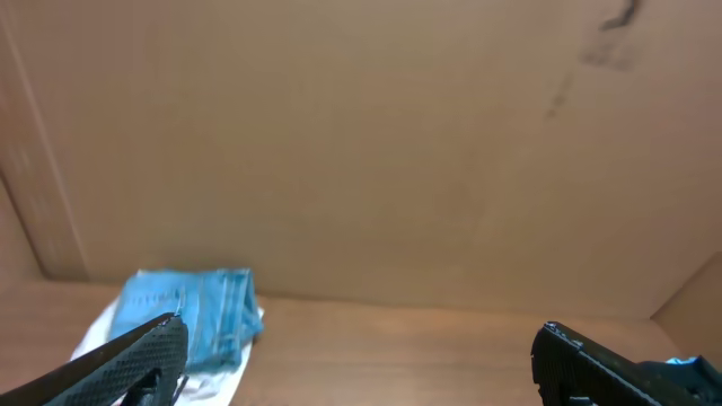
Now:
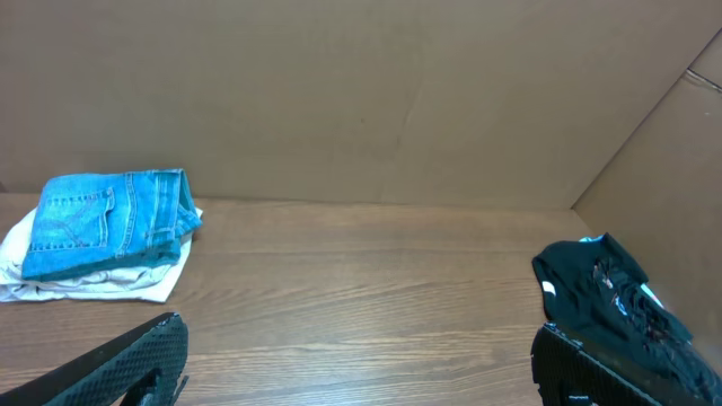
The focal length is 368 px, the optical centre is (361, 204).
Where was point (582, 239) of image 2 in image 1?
[670, 360]
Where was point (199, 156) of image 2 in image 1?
[266, 257]
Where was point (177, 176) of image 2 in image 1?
[244, 278]
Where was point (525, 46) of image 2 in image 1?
[599, 164]
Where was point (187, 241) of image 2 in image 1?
[248, 345]
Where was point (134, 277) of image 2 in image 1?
[196, 387]
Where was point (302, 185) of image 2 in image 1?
[362, 287]
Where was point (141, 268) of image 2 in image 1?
[203, 376]
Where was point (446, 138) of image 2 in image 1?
[512, 247]
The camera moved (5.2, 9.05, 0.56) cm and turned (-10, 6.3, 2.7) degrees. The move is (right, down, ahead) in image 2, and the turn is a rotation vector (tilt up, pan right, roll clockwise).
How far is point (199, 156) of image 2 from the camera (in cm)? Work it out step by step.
In image 1: (266, 257)
Lens distortion: small
Without the rotation = (266, 257) rotated by (10, -6.3, -2.7) degrees = (224, 199)
Disparity in y = 199 − 156 = 43 px
Pixels from centre = 199 − 204 = -5 px
Depth = (focal length × move down − pixels from centre × move ahead) / disparity = (368 × 9.05 − (-5) × 0.56) / 43 = (3330.4 − (-2.8)) / 43 = 3333.2 / 43 = 77.5 cm
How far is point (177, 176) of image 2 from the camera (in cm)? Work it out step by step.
In image 1: (244, 278)
Lens distortion: small
Without the rotation = (244, 278) rotated by (10, -6.3, -2.7) degrees = (203, 221)
Disparity in y = 221 − 176 = 45 px
Pixels from centre = 221 − 204 = 17 px
Depth = (focal length × move down − pixels from centre × move ahead) / disparity = (368 × 9.05 − 17 × 0.56) / 45 = (3330.4 − 9.52) / 45 = 3320.88 / 45 = 73.8 cm
